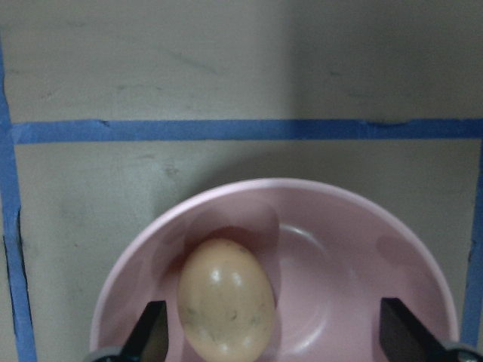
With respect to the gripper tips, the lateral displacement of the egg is two centimetres left.
